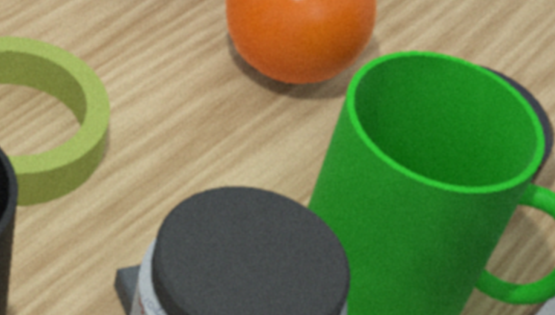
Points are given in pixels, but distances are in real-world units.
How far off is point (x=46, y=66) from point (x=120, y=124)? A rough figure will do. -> 5 cm.
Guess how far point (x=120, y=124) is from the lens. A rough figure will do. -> 65 cm.
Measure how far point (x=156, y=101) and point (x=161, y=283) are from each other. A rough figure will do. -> 23 cm.
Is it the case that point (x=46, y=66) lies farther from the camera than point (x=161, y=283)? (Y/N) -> Y.
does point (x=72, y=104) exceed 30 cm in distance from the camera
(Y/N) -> Y.
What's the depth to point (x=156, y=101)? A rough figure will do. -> 67 cm.
